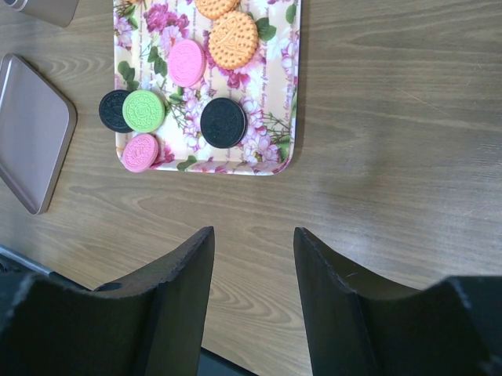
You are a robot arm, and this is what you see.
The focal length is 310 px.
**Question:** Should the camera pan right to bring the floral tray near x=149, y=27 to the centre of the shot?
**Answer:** no

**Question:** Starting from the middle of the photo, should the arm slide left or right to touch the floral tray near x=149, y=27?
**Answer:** left

